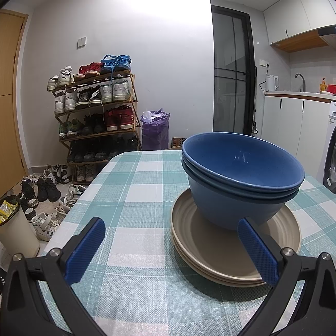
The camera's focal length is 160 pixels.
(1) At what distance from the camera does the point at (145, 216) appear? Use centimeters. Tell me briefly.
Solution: Maybe 26.4 centimetres.
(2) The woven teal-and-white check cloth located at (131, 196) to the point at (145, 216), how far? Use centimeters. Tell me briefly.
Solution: 7.4 centimetres or so.
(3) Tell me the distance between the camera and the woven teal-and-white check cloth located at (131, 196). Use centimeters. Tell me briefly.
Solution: Its depth is about 32.3 centimetres.
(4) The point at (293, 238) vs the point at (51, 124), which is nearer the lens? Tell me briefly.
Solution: I'd say the point at (293, 238).
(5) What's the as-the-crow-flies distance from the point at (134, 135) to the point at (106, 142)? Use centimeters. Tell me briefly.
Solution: They're about 24.7 centimetres apart.
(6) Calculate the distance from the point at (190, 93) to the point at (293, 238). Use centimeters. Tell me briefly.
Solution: That's roughly 128.2 centimetres.
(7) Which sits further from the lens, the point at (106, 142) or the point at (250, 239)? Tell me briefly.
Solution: Looks like the point at (106, 142).
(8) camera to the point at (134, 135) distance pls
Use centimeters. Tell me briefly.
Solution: It's 129.4 centimetres away.
